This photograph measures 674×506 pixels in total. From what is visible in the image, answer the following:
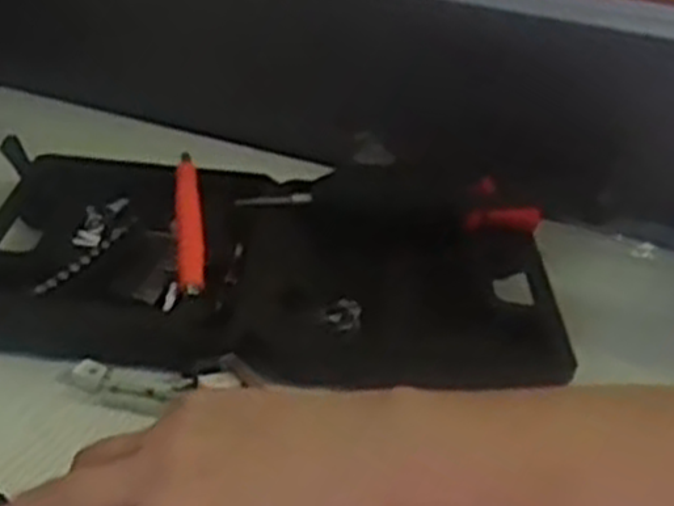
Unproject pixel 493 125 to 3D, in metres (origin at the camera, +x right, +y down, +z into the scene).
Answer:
(0.119, -0.098, 0.802)

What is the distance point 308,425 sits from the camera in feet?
1.270

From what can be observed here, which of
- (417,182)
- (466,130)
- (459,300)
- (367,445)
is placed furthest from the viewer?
(466,130)

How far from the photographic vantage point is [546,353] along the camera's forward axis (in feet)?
1.842

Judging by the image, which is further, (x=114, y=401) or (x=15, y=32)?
(x=15, y=32)

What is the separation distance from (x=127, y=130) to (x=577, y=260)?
366 millimetres

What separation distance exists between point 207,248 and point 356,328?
0.103 m

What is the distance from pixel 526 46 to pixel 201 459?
1.521ft

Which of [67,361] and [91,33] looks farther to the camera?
[91,33]

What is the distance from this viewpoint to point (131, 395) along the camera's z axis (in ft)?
1.681

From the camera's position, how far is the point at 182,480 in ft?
1.186

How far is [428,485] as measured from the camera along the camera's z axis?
0.386 metres

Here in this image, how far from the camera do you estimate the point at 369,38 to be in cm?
78.1

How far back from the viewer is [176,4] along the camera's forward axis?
0.826m

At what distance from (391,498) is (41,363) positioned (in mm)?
240

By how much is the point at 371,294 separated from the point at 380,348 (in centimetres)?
4.1

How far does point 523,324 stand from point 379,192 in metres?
0.149

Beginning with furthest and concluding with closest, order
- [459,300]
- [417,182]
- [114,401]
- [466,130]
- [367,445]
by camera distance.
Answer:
[466,130]
[417,182]
[459,300]
[114,401]
[367,445]

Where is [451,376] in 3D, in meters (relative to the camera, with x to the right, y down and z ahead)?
(0.062, 0.067, 0.571)

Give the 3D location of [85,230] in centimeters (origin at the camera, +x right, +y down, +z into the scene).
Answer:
(-16.1, -1.5, 65.8)

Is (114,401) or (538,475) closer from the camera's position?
(538,475)

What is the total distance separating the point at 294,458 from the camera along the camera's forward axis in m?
0.373

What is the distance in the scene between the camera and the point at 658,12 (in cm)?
68.7
